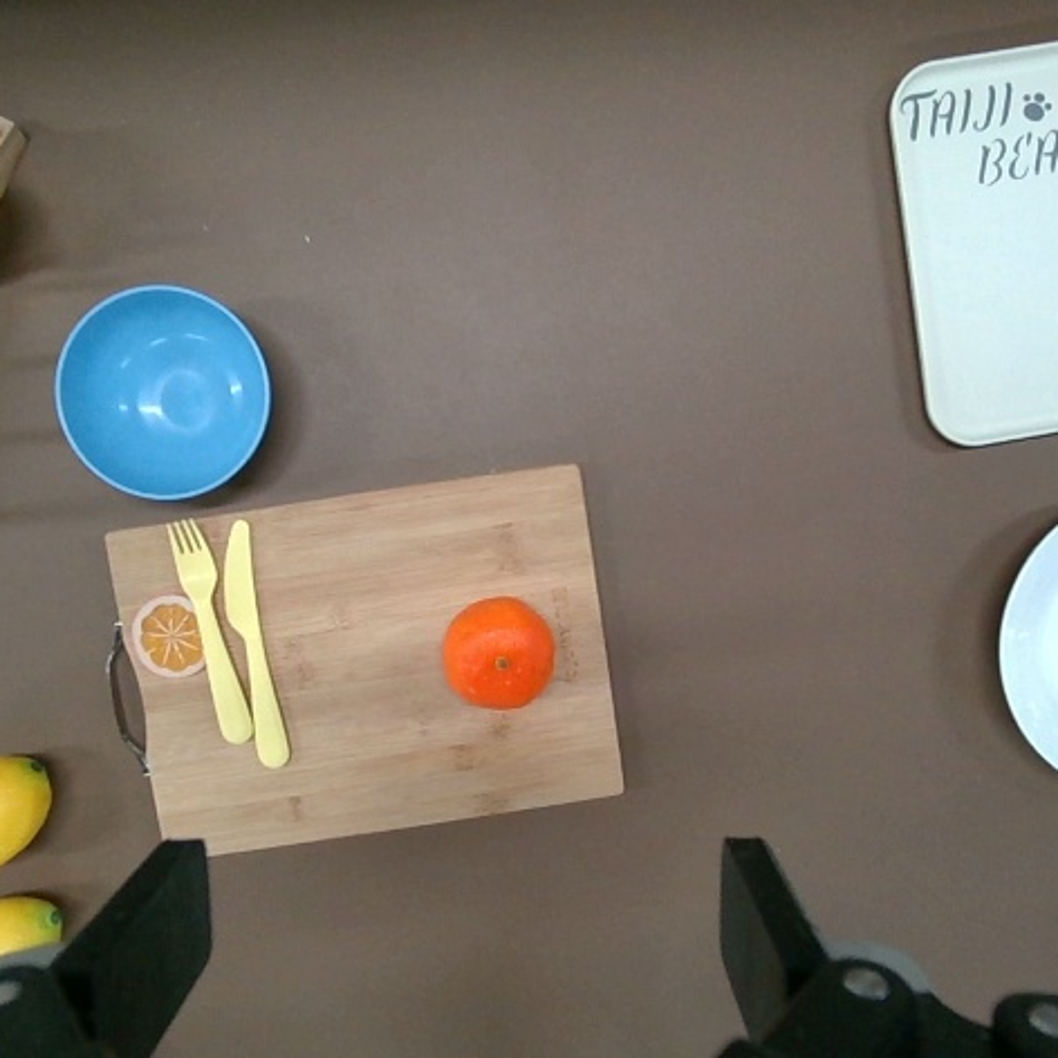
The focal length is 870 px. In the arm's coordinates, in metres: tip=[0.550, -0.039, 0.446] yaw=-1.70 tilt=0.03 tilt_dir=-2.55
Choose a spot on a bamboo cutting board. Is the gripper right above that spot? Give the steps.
Bamboo cutting board: pixel (364, 574)
Going straight down, the gripper lands at: (496, 550)
Gap right in the picture: about -0.091 m
Gap up in the picture: about -0.015 m
Picture right, in the arm's axes = (cos(yaw), sin(yaw)) = (cos(-1.70), sin(-1.70)) = (-0.129, -0.992)
Picture up, in the arm's axes = (-sin(yaw), cos(yaw)) = (0.992, -0.129)
Move = gap right * picture right + gap up * picture up = -0.091 * (-0.129, -0.992) + (-0.015) * (0.992, -0.129) = (-0.003, 0.092) m
New position = tip + move = (0.550, -0.039) + (-0.003, 0.092) = (0.547, 0.053) m
Distance to move = sqrt((-0.003)^2 + 0.092^2) = 0.092 m
Lined up (within 0.02 m)? 0.092 >= 0.02, so no
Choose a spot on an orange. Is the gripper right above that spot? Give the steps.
Orange: pixel (498, 653)
Going straight down, the gripper lands at: (496, 550)
Gap right in the picture: about 0.001 m
Gap up in the picture: about -0.057 m
Picture right, in the arm's axes = (cos(yaw), sin(yaw)) = (cos(-1.70), sin(-1.70)) = (-0.129, -0.992)
Picture up, in the arm's axes = (-sin(yaw), cos(yaw)) = (0.992, -0.129)
Move = gap right * picture right + gap up * picture up = 0.001 * (-0.129, -0.992) + (-0.057) * (0.992, -0.129) = (-0.057, 0.006) m
New position = tip + move = (0.550, -0.039) + (-0.057, 0.006) = (0.493, -0.033) m
Distance to move = sqrt((-0.057)^2 + 0.006^2) = 0.057 m
Lined up (within 0.02 m)? 0.057 >= 0.02, so no
